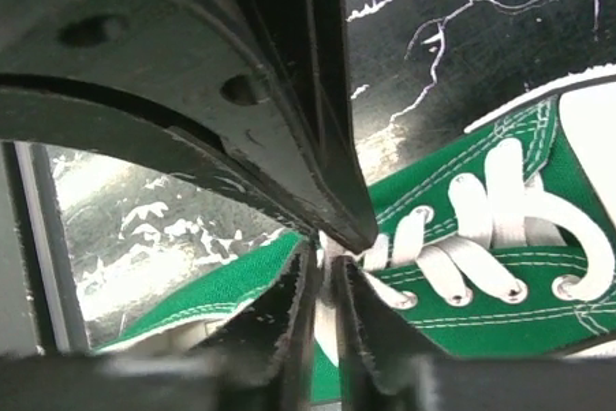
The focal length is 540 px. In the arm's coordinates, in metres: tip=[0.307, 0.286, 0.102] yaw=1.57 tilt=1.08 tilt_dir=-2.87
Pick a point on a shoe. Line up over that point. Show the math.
Shoe: at (529, 316)
Spot straight below the gripper: (324, 266)
Gap right in the picture ≈ 0.047 m
Gap up in the picture ≈ -0.016 m
Picture right, in the arm's axes = (cos(yaw), sin(yaw)) = (cos(1.57), sin(1.57)) = (0.001, 1.000)
Picture up, in the arm's axes = (-sin(yaw), cos(yaw)) = (-1.000, 0.001)
Move = gap right * picture right + gap up * picture up = 0.047 * (0.001, 1.000) + (-0.016) * (-1.000, 0.001) = (0.016, 0.047) m
New position = tip + move = (0.307, 0.286) + (0.016, 0.047) = (0.323, 0.333) m
Distance to move = sqrt(0.016^2 + 0.047^2) = 0.050 m
Lined up before moving (within 0.02 m)? 0.050 >= 0.02, so no
